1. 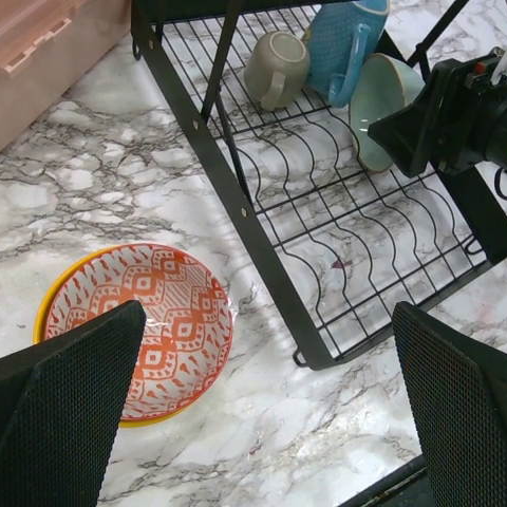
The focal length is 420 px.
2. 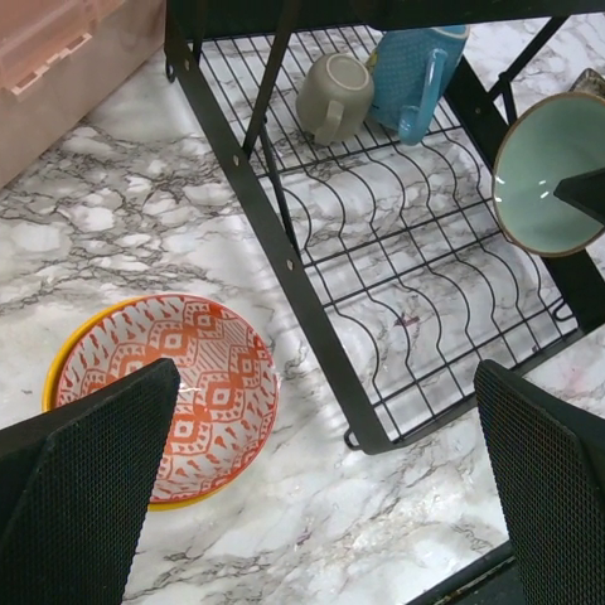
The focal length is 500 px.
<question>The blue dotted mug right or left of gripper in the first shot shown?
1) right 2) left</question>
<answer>1</answer>
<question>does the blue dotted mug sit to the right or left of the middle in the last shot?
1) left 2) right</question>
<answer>2</answer>
